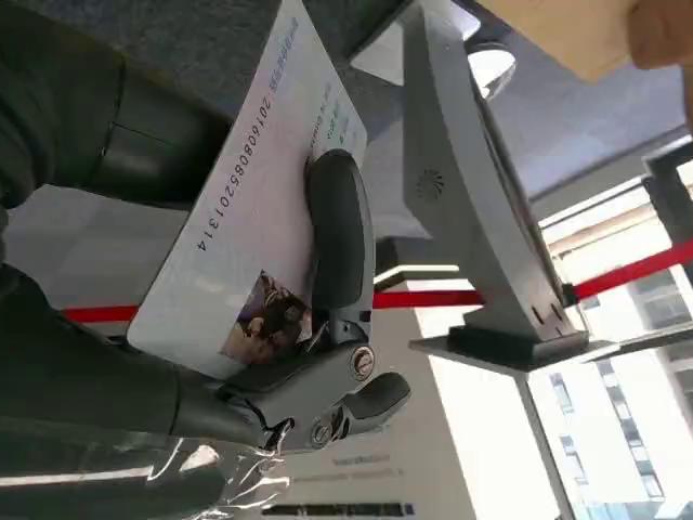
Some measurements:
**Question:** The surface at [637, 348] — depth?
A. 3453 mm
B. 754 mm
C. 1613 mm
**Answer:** A

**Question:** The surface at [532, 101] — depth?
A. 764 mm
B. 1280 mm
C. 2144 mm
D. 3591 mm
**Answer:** C

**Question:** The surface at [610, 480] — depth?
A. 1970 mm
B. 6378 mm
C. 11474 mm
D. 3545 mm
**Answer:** D

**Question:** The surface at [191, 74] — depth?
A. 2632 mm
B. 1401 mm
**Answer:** B

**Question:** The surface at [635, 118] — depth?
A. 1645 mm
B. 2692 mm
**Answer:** B

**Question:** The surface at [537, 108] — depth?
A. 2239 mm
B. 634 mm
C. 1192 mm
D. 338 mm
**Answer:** A

